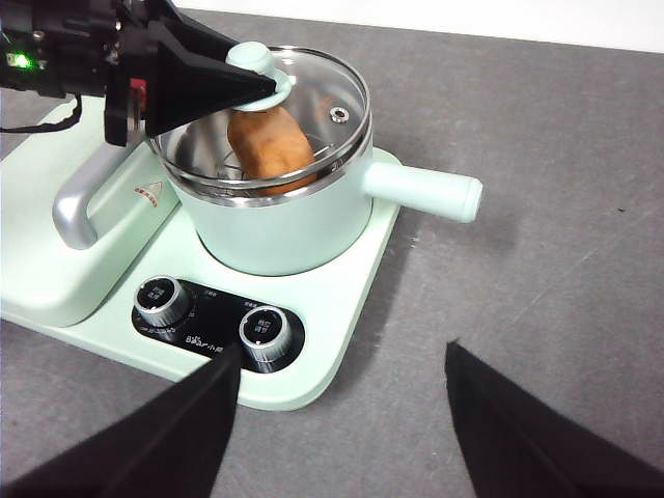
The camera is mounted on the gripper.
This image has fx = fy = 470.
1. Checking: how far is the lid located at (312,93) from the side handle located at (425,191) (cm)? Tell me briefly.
~12.2 cm
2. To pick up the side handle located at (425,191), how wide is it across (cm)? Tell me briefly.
I'd say 2.9 cm.
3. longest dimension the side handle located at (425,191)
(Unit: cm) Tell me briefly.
It's 8.3 cm long.
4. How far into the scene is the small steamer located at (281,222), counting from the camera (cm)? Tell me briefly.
I'd estimate 31.6 cm.
